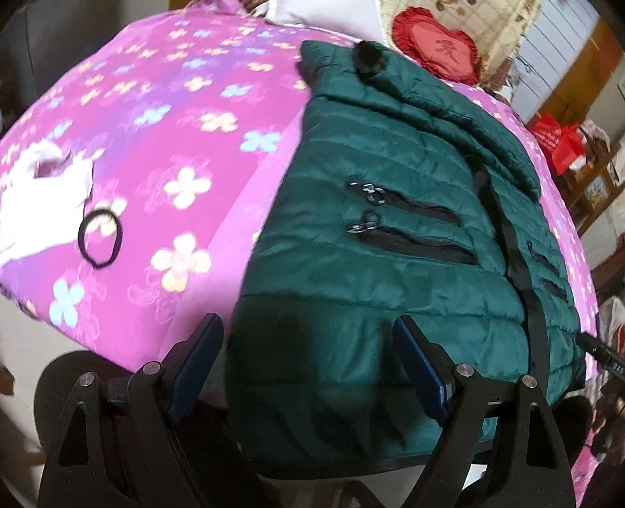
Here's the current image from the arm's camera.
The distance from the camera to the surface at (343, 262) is 5.8 in.
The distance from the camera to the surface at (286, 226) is 5.9 in.
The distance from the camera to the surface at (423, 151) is 9.2 in.
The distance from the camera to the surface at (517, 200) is 11.3 in.
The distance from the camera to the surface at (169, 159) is 7.3 in.
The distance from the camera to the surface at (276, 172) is 8.1 in.
